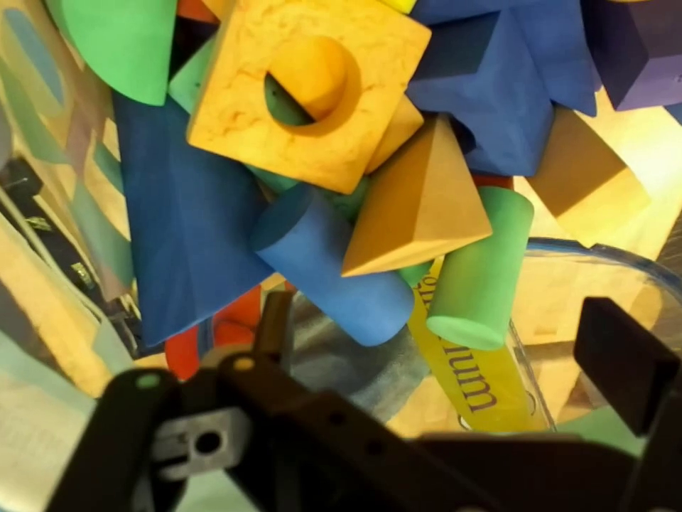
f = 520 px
Query: closer to camera: pixel 580,23 or pixel 27,116? Answer in JSON.
Result: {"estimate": "pixel 27,116"}
Query: How far away does pixel 544,65 sit from the point where this was shot (cm)? Answer in JSON.
Result: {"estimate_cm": 24.1}
Query: What's the distance to pixel 225,183 from the camera position (cm)? Answer in JSON.
Result: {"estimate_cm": 23.2}
Query: Of pixel 325,34 and pixel 645,404, which sits deeper in the scene? Answer in JSON.
Result: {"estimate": "pixel 325,34"}
